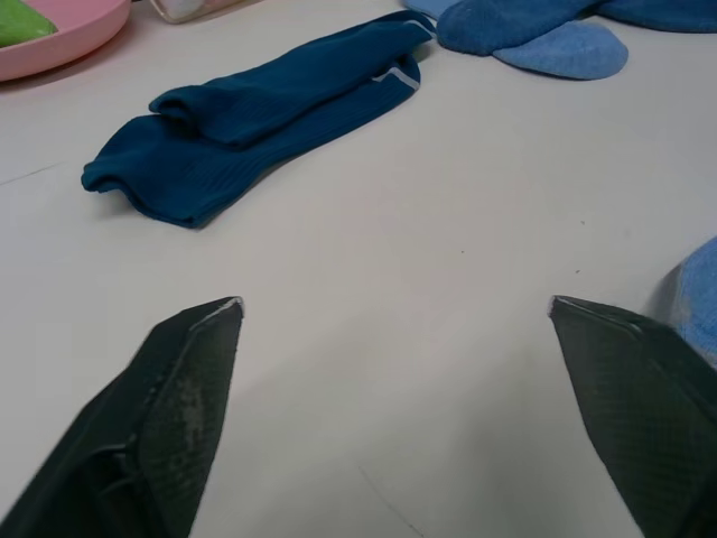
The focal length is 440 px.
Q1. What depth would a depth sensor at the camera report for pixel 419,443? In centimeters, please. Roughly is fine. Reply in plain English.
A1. Looks like 13 cm.

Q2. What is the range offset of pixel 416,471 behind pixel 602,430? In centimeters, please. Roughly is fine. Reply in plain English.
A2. Pixel 416,471 is 4 cm farther back.

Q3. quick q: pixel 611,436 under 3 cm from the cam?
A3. Nope.

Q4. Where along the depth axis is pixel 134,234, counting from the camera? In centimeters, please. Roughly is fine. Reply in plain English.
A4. Estimated at 21 cm.

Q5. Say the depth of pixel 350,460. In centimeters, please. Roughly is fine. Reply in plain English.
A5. Close to 13 cm.

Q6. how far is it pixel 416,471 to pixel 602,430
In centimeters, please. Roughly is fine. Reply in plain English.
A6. Close to 6 cm.

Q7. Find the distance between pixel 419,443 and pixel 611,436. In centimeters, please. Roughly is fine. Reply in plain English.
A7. Roughly 6 cm.

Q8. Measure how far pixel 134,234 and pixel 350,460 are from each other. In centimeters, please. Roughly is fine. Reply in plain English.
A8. I'd say 15 cm.

